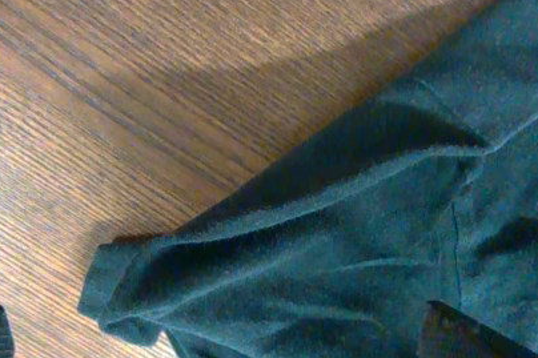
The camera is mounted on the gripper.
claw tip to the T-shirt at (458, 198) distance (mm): 134
